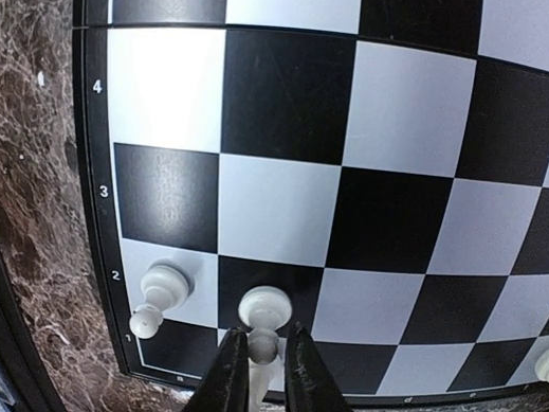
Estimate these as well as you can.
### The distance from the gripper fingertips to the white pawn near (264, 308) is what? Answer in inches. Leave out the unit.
0.4

